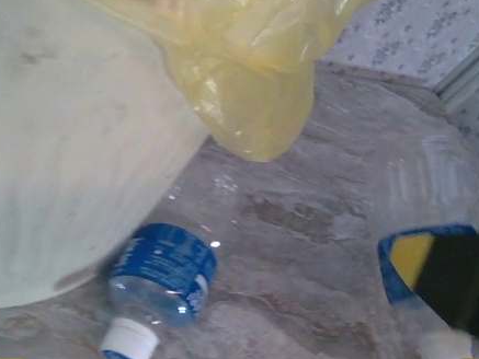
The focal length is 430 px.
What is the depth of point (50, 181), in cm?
15.2
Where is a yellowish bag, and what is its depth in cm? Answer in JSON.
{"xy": [242, 27], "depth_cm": 10.9}
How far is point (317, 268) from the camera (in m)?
0.414
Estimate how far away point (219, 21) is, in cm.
10.3
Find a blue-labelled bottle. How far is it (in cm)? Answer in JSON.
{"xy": [159, 281], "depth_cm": 26.5}
